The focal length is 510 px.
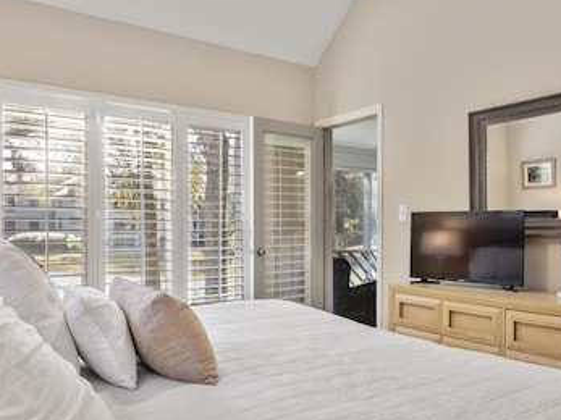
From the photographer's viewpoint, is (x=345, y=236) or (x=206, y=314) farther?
(x=345, y=236)

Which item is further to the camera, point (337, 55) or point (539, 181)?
point (337, 55)

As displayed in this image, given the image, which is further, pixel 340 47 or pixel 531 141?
pixel 340 47

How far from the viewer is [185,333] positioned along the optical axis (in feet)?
5.18

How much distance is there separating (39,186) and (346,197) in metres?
4.30

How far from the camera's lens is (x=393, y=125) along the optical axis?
160 inches

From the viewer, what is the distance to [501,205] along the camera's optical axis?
3182 millimetres

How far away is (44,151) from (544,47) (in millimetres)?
3284

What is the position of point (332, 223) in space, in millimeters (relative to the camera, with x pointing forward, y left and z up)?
(4828, -509, -136)

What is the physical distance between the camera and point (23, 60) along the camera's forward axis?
11.7 ft

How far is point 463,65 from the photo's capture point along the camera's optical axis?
138 inches

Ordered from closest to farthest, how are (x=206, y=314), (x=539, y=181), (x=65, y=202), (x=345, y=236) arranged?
1. (x=206, y=314)
2. (x=539, y=181)
3. (x=65, y=202)
4. (x=345, y=236)

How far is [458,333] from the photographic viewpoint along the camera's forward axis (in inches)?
116

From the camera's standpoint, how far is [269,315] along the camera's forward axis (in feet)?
8.03

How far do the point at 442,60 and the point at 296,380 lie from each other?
2909 millimetres

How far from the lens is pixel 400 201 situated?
3981mm

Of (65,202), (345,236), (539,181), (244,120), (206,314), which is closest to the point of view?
(206,314)

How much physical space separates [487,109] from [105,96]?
2691mm

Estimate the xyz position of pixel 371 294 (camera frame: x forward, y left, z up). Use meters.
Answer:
(5.39, -0.99, -0.92)

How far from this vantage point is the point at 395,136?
4.04 metres

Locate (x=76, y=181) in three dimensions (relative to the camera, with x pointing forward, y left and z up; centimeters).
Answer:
(364, 139, 19)

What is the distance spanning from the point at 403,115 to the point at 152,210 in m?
2.08

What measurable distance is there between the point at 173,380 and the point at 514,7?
3038mm
